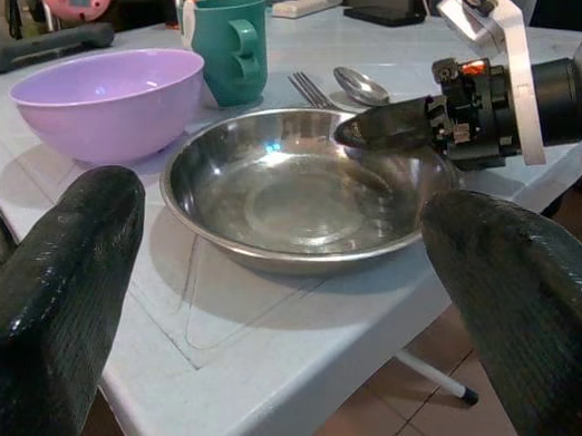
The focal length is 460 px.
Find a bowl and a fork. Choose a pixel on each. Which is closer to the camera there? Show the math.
Bowl: pixel (109, 107), depth ~ 28.3 cm
Fork: pixel (300, 79), depth ~ 42.9 cm
Depths: 28.3 < 42.9
Closer: bowl
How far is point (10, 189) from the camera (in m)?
0.331
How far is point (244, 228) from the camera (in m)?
0.264
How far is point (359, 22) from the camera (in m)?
0.786
